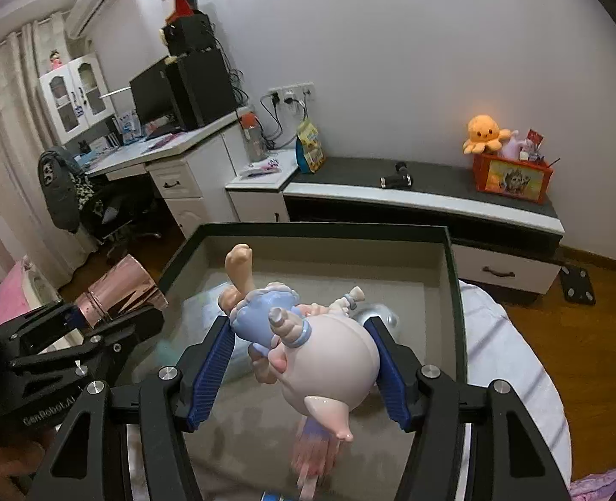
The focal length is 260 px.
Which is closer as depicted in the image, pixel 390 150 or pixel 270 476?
pixel 270 476

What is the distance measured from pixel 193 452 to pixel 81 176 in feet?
6.535

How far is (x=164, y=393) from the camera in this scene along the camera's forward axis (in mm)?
60

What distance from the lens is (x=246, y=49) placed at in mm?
995

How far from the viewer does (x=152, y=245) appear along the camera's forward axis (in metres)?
1.717

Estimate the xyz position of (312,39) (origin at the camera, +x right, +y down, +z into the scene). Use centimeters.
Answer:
(3.2, -92.7, 87.9)

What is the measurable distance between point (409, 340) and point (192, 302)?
0.674 ft

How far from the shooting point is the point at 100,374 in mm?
84

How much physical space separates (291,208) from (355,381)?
1.086 m

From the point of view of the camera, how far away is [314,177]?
1.121m

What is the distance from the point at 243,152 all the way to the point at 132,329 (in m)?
1.263

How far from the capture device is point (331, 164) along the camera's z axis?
119.9 centimetres

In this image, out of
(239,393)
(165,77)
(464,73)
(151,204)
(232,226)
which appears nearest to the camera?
(239,393)

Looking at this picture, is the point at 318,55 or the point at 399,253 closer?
the point at 399,253

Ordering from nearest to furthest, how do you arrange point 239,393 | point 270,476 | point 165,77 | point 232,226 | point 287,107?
point 270,476, point 239,393, point 232,226, point 165,77, point 287,107

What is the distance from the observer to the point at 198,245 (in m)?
0.298

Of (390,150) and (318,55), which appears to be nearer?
(318,55)

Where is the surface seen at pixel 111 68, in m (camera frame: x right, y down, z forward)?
(-1.577, -1.505, 1.289)

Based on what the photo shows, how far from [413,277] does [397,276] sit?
16 mm

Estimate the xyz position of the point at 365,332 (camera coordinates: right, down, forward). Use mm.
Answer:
(21, 30, 92)

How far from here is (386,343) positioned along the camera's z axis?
9.1cm

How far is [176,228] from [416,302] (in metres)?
1.941

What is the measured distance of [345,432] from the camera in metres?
0.067
